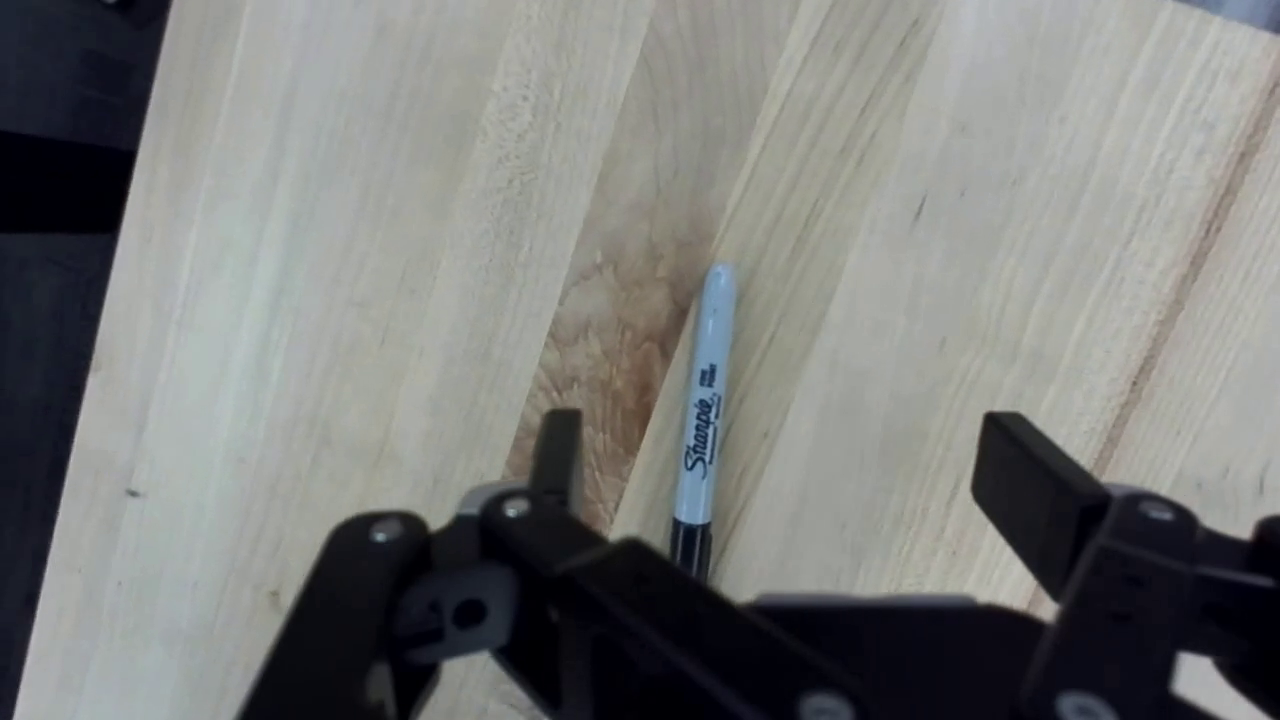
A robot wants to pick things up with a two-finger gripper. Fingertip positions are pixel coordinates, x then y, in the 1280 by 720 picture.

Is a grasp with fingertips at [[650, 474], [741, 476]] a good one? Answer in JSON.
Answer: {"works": true}

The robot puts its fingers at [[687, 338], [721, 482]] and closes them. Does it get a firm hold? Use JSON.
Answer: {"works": false, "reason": "too_narrow"}

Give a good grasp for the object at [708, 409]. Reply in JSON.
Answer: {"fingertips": [[654, 408], [754, 418]]}

